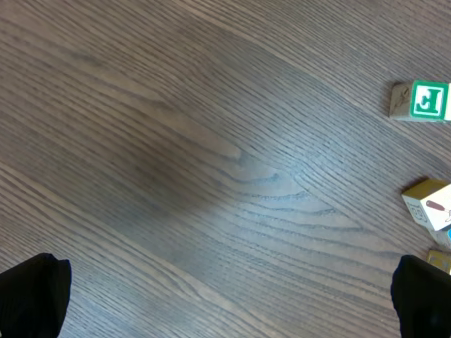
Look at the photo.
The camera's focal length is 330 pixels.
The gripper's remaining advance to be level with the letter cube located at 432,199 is 6.2 inches.
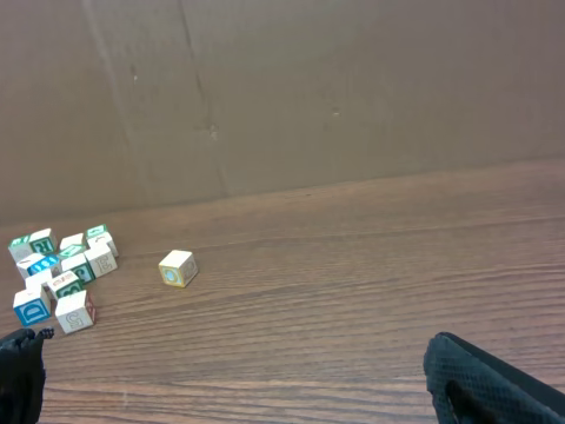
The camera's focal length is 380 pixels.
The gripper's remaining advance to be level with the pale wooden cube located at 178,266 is 11.6 inches.
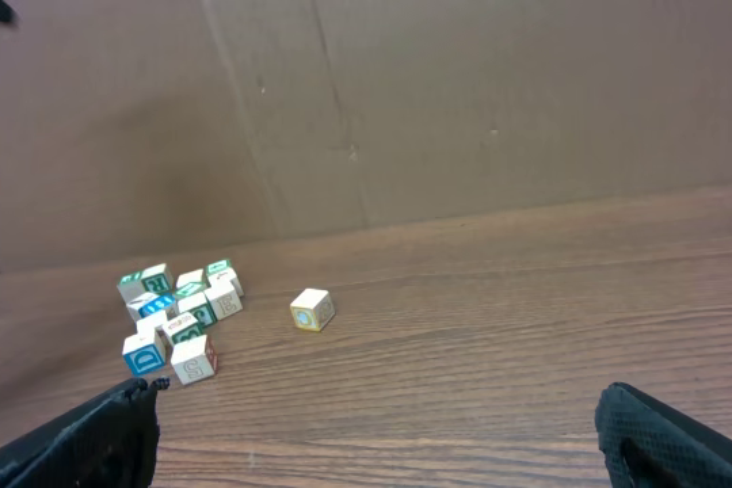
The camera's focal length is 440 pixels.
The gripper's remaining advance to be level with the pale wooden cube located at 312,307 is 11.6 inches.
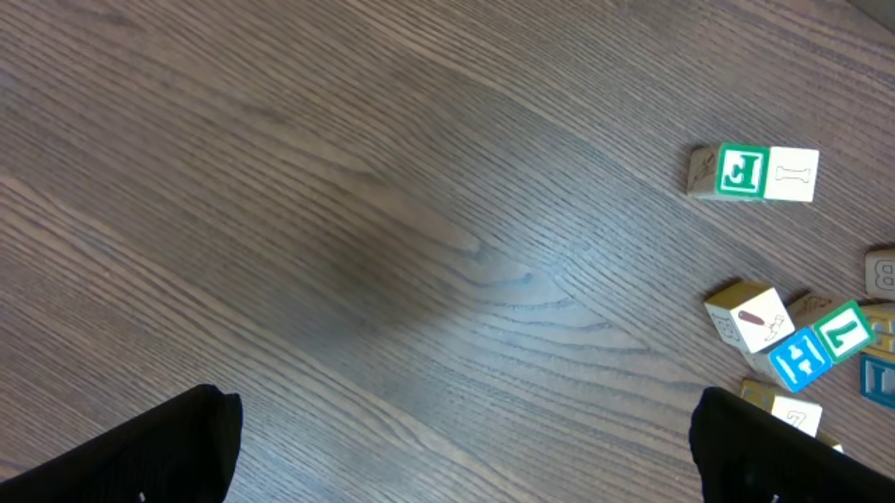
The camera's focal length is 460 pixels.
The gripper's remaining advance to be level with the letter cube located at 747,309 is 6.2 inches.
